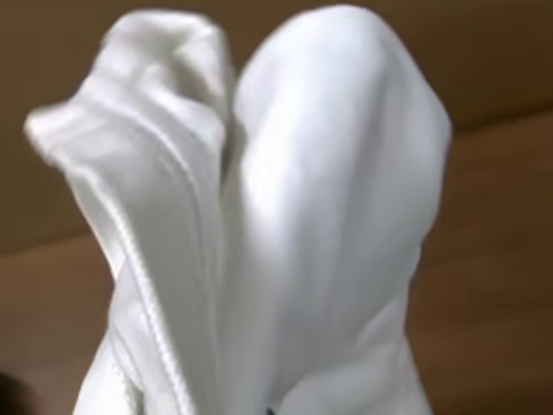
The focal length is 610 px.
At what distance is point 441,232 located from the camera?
0.410 meters

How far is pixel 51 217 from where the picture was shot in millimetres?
457

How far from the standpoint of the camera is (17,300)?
0.452 meters

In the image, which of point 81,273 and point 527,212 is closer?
point 527,212

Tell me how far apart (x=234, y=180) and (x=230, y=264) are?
1.7 cm

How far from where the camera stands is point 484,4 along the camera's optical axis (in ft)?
1.177

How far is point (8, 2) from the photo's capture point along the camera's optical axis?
293 mm

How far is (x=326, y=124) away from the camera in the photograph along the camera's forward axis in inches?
4.89

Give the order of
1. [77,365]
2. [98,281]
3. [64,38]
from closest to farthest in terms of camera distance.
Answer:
[64,38], [77,365], [98,281]

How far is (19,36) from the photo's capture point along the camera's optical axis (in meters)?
0.312

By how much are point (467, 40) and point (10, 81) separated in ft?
0.891

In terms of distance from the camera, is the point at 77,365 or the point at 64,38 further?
the point at 77,365

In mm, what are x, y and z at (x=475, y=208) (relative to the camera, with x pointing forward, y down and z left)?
(415, 1, -130)

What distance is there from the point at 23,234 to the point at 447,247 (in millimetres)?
318

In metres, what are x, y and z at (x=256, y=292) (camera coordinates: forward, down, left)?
(0.110, 0.015, 0.004)

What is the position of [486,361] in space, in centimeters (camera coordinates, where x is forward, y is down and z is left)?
(36.3, 9.0, -12.2)

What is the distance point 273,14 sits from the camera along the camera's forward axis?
0.333 metres

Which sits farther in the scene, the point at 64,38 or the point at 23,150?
the point at 23,150

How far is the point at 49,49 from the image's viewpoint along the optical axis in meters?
0.323

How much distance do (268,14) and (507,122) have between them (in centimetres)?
20.5

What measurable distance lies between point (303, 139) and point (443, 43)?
287mm

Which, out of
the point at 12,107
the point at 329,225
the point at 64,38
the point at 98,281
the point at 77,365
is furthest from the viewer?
the point at 98,281
